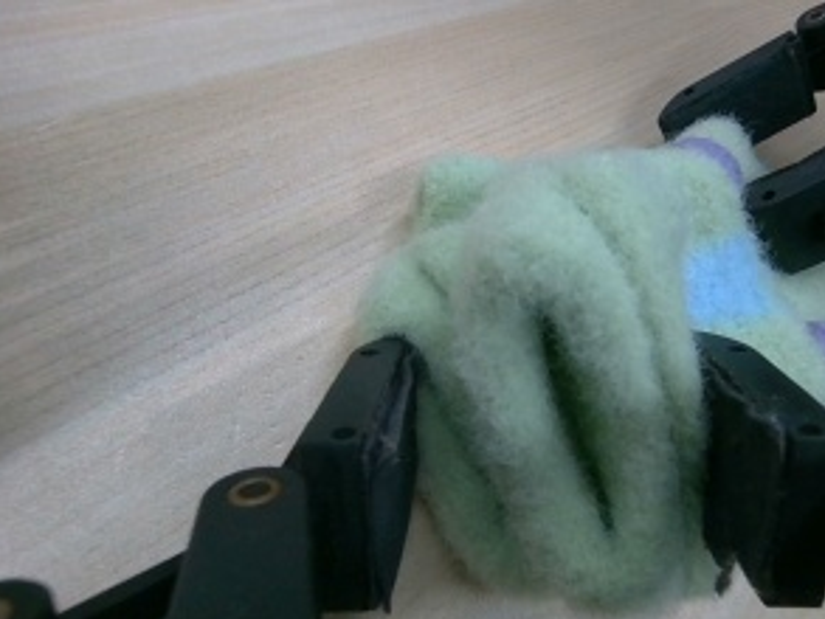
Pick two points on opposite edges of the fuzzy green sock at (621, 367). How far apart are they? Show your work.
Actual size ~ 6.3 cm
Edges: (587, 153), (658, 592)
Size in the image = sqrt((658 - 587)**2 + (592 - 153)**2) = 445 px
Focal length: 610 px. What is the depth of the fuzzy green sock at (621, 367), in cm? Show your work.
Distance = focal length * actual size / size in the image = 610 * 6.3 / 445 = 8.6 cm
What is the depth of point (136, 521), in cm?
8.9
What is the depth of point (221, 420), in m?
0.099
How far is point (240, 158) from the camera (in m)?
0.120
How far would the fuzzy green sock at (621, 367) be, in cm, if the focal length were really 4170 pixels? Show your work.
Distance = focal length * actual size / size in the image = 4170 * 6.3 / 445 = 59.0 cm
